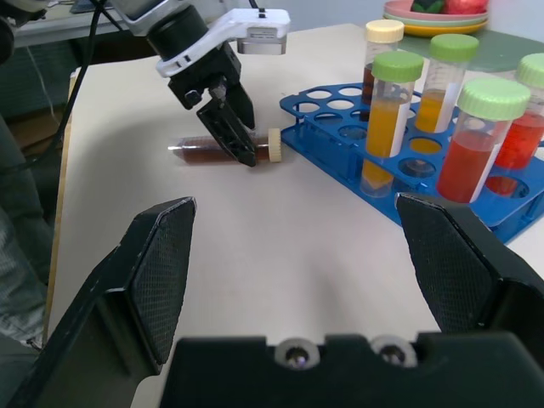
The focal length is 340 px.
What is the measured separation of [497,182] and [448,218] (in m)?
0.203

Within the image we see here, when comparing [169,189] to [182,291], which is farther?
[169,189]

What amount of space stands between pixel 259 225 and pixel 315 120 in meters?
0.121

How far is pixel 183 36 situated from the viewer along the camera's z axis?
266 mm

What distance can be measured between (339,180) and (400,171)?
0.068 meters

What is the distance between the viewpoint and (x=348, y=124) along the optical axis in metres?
0.309

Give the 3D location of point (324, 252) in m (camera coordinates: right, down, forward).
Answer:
(0.042, 0.037, 0.253)

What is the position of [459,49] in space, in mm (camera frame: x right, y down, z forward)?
(141, -114, 247)

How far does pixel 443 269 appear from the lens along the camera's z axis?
0.253 feet

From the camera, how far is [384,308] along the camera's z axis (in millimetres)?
214

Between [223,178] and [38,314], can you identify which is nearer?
[223,178]

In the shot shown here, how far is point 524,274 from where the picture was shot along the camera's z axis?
0.200 feet

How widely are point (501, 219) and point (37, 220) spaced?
3.007 feet

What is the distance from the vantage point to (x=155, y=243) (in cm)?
7.3

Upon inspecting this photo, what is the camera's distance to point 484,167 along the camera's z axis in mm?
204

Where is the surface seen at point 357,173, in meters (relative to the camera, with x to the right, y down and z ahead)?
(0.081, -0.027, 0.309)

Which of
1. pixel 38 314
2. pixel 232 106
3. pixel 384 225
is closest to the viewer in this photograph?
pixel 384 225

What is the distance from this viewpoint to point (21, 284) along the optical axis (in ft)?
2.335

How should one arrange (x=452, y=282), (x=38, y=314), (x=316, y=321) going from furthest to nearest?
(x=38, y=314) → (x=316, y=321) → (x=452, y=282)

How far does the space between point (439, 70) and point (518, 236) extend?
0.139 m

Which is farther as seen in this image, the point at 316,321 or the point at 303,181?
the point at 303,181

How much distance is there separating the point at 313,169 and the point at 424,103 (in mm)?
113

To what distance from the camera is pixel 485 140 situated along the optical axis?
0.625ft
